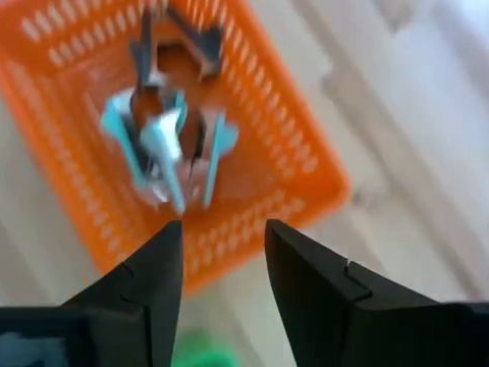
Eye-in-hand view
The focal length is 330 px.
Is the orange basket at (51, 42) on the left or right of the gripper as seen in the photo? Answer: left
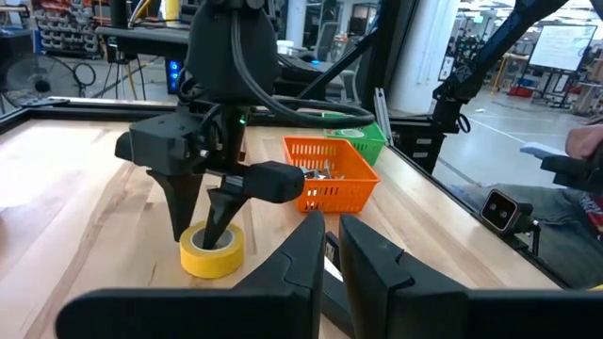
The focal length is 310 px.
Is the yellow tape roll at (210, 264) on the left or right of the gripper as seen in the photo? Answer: left
